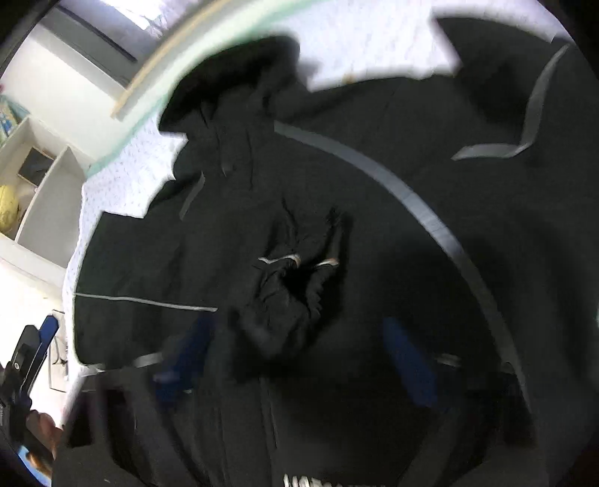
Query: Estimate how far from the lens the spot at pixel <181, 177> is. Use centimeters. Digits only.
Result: 26.9
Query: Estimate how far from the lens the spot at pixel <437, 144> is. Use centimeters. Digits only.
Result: 12.5
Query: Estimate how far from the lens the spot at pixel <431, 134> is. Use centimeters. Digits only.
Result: 12.9
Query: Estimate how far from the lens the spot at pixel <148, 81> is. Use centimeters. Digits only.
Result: 51.8
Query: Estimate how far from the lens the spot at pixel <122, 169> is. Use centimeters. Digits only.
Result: 60.9
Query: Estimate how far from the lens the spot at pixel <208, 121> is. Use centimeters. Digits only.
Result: 27.6
